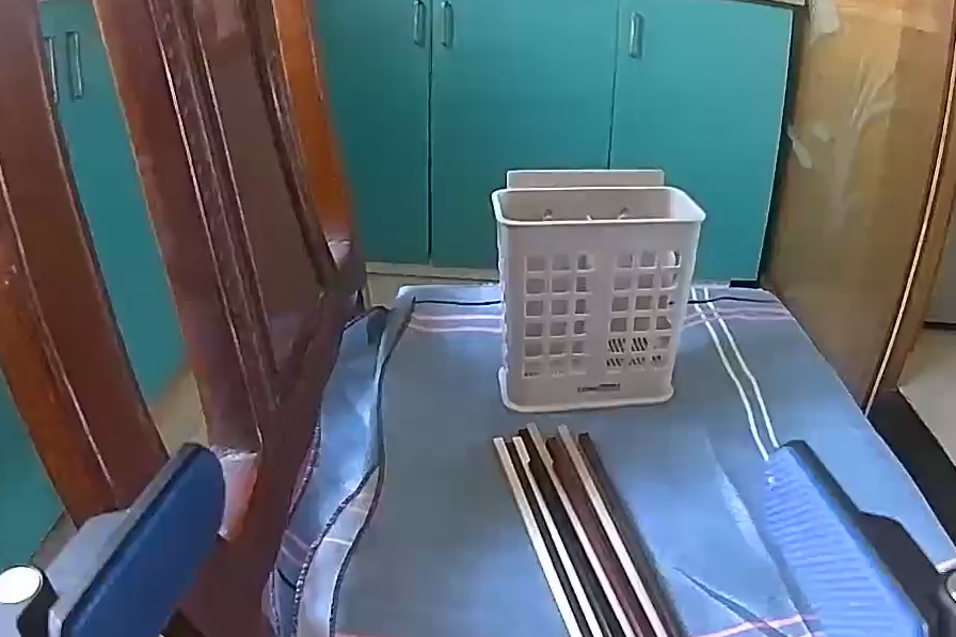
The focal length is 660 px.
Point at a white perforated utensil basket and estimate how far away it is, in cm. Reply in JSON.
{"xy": [598, 249], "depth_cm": 44.1}
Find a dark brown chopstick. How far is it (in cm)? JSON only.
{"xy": [633, 620], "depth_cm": 31.0}
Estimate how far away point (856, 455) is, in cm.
40.9
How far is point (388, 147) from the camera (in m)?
1.531
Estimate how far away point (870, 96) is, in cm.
107.3
